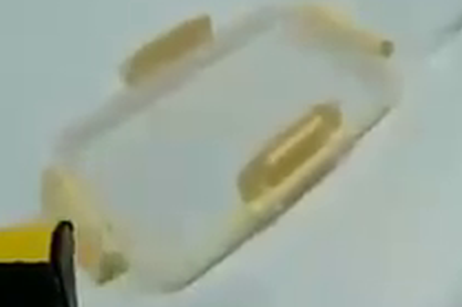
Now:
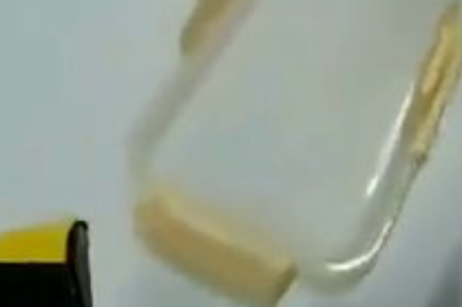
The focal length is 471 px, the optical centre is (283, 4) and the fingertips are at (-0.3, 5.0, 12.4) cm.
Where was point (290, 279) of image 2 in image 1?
[121, 269]
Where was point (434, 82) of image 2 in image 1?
[287, 161]
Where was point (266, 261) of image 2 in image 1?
[107, 246]
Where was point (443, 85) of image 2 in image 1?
[301, 168]
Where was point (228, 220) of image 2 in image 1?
[102, 211]
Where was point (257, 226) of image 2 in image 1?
[117, 222]
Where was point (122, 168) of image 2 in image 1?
[51, 148]
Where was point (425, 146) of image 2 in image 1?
[271, 211]
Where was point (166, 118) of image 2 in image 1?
[99, 126]
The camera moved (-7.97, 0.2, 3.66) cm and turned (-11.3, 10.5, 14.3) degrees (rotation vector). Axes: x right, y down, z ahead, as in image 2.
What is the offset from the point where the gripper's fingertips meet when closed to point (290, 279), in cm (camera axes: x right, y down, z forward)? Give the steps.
Same point in image 1: (121, 269)
Lens distortion: too large to triangulate
Depth ≈ 14.4 cm
Right of the camera ≈ 0.2 cm
Down from the camera ≈ 9.6 cm
Offset = (right, down, depth) - fingertips = (0.2, 9.6, 14.4) - (-0.3, 5.0, 12.4) = (0.5, 4.6, 2.0) cm
Between the fingers? no
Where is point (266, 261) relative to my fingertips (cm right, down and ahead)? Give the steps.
Same point in image 1: (107, 246)
Lens distortion: too large to triangulate
Depth ≈ 14.7 cm
Right of the camera ≈ -0.6 cm
Down from the camera ≈ 9.0 cm
Offset = (right, down, depth) - fingertips = (-0.6, 9.0, 14.7) - (-0.3, 5.0, 12.4) = (-0.3, 4.0, 2.3) cm
Between the fingers? no
